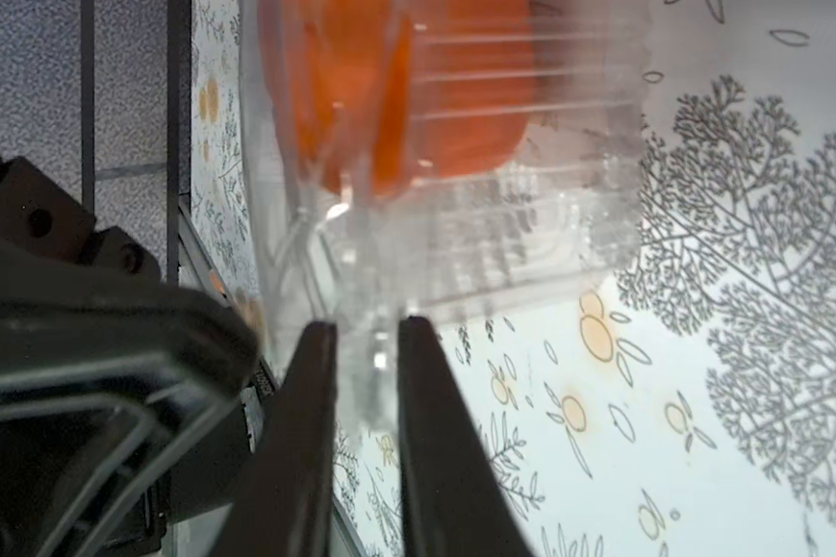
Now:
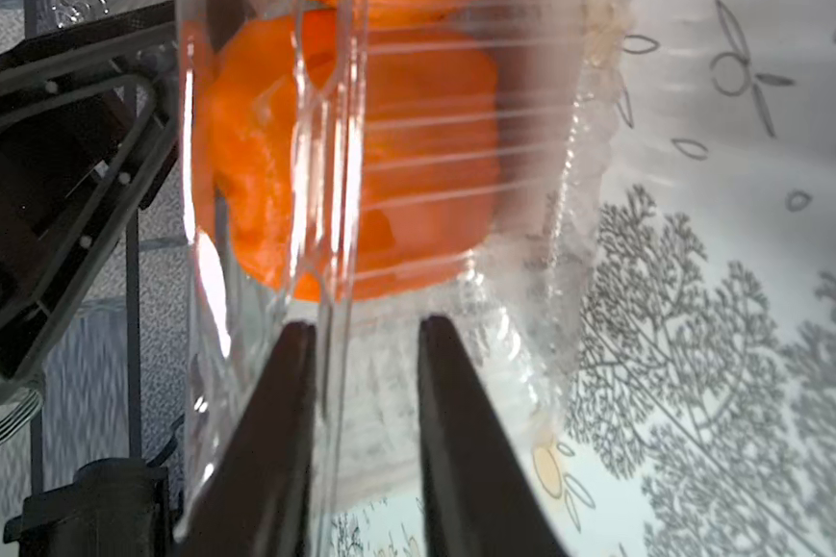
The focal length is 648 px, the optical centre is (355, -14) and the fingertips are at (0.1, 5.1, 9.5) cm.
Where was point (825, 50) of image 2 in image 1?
out of view
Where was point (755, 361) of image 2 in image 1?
out of view
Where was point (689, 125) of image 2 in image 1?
[789, 17]
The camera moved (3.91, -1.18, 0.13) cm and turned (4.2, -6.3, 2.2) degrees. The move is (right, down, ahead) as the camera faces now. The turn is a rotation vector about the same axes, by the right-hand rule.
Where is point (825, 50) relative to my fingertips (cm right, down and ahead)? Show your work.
In image 1: out of view, so can't triangulate
Estimated depth ≈ 9.1 cm
Right of the camera = (x - centre x) * depth / focal length = (825 - 355) * 9.1 / 648 = 6.6 cm
Down from the camera = (y - centre y) * depth / focal length = (50 - (-14)) * 9.1 / 648 = 0.9 cm
From the fingertips = (right, down, depth) - fingertips = (6.6, 0.9, 9.1) - (0.1, 5.1, 9.5) = (6.5, -4.2, -0.4) cm
Between the fingers? no
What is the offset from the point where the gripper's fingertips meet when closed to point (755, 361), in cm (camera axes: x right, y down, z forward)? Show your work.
In image 1: out of view, so can't triangulate
Estimated depth ≈ 10.2 cm
Right of the camera ≈ 6.3 cm
Down from the camera ≈ 5.5 cm
From the fingertips = (right, down, depth) - fingertips = (6.3, 5.5, 10.2) - (0.1, 5.1, 9.5) = (6.2, 0.4, 0.7) cm
Between the fingers? no
